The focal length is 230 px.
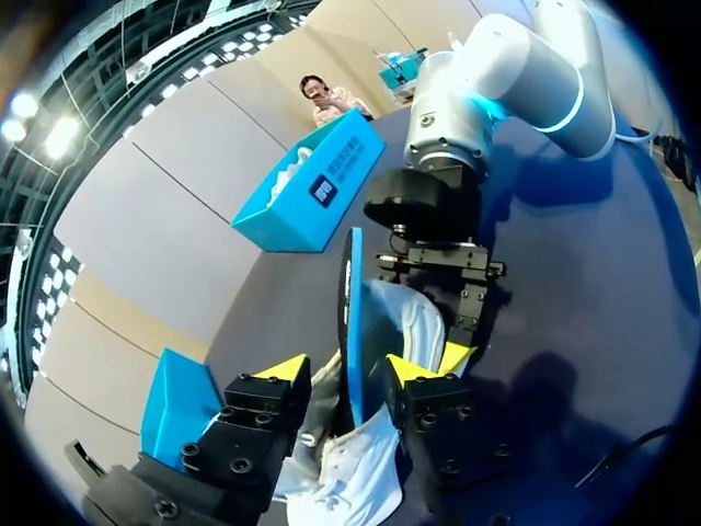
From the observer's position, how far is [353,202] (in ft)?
1.640

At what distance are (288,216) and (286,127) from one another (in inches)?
70.75

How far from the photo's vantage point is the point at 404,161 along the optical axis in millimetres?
463

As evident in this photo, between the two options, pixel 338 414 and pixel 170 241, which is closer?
pixel 338 414

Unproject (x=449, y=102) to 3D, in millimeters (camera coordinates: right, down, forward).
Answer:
(102, -167, 172)

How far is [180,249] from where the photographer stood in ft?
3.906

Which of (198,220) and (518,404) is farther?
(198,220)

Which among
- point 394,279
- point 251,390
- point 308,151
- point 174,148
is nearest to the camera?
point 251,390

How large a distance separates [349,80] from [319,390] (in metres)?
2.831

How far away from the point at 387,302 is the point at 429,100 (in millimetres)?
212

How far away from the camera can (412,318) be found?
0.148m

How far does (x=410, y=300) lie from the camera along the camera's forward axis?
15.7cm

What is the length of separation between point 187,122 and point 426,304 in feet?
6.065

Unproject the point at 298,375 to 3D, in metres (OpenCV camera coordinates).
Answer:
(-0.023, 0.049, 0.096)

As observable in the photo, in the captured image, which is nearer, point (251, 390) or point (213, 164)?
point (251, 390)

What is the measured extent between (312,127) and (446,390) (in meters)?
2.348

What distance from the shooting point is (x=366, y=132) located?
51.9 centimetres

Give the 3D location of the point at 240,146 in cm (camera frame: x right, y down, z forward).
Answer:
(-81.6, -92.2, 143.6)

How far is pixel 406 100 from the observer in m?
1.421

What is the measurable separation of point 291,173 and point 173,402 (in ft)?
2.002

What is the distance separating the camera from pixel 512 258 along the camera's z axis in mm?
209

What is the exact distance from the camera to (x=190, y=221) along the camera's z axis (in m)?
1.230

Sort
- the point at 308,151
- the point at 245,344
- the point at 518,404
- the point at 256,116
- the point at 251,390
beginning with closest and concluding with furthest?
the point at 251,390
the point at 518,404
the point at 245,344
the point at 308,151
the point at 256,116
